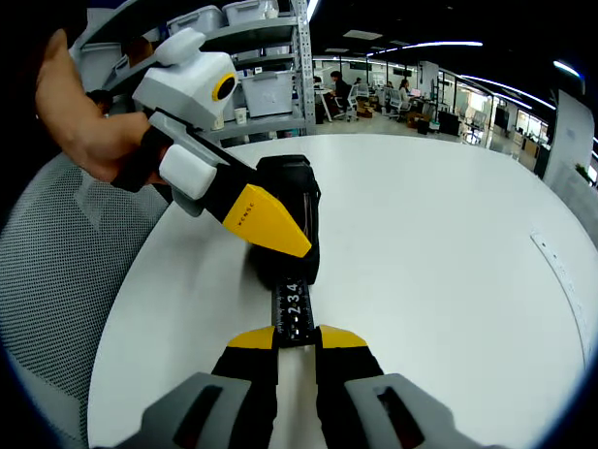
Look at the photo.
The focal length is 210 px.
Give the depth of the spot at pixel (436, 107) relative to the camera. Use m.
The spot at pixel (436, 107) sits about 3.455 m away.

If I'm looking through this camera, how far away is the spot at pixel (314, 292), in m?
It's roughly 0.157 m from the lens.

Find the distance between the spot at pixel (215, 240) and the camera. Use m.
It's roughly 0.213 m from the lens.

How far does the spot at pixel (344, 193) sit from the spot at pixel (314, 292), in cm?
Around 15.5 cm.

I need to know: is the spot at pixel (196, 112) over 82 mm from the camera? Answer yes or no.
yes

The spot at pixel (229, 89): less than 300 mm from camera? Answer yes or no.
yes

